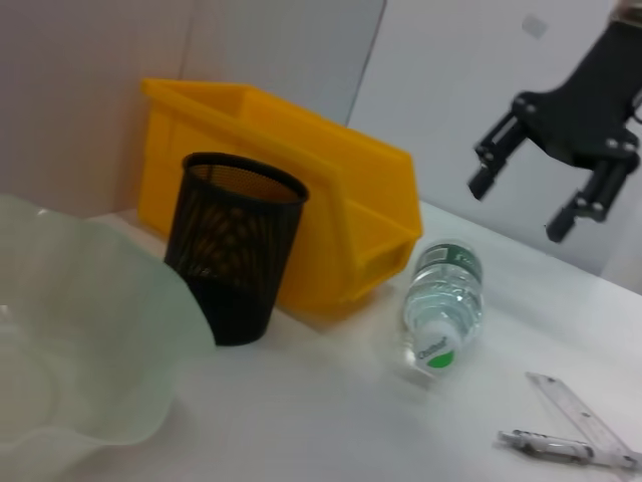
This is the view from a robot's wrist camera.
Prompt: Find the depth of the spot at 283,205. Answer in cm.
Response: The range from the camera to the spot at 283,205 is 36.3 centimeters.

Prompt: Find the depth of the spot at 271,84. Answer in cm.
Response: The range from the camera to the spot at 271,84 is 66.6 centimeters.

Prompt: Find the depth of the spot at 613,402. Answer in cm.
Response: The range from the camera to the spot at 613,402 is 48.7 centimeters.

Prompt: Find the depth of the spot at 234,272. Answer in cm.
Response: The range from the camera to the spot at 234,272 is 37.8 centimeters.

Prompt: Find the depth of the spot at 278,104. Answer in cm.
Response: The range from the camera to the spot at 278,104 is 57.7 centimeters.

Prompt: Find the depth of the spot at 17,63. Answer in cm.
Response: The range from the camera to the spot at 17,63 is 38.5 centimeters.

